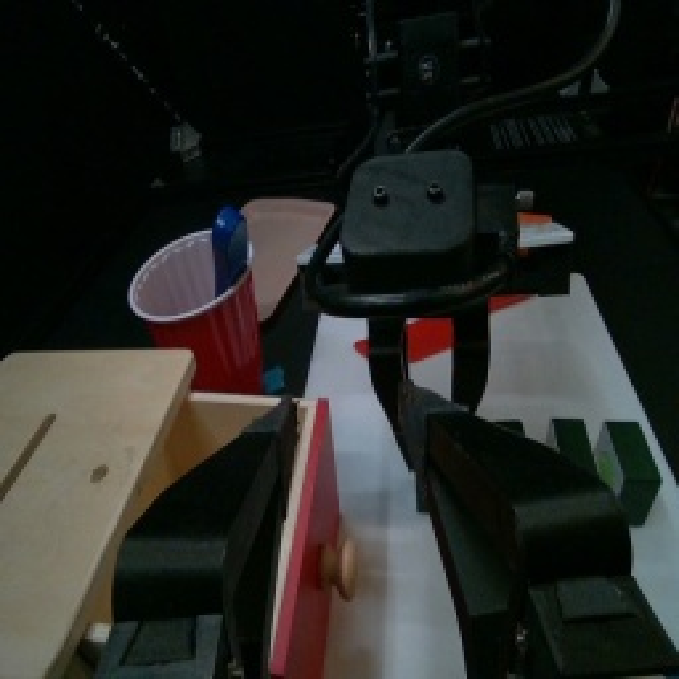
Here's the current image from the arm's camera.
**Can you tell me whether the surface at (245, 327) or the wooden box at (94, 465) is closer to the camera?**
The wooden box at (94, 465), it seems.

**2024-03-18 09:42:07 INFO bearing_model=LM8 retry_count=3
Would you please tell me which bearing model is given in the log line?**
LM8

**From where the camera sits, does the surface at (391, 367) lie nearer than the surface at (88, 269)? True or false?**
True.

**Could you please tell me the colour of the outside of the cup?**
Red

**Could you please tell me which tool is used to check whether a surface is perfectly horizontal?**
A spirit level

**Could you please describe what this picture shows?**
A black gripper is in the foreground above a pale surface, with an open wooden drawer, a cup holding a blue object, some dark green blocks and another black robotic gripper in view.

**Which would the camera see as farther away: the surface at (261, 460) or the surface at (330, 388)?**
The surface at (330, 388) is farther.

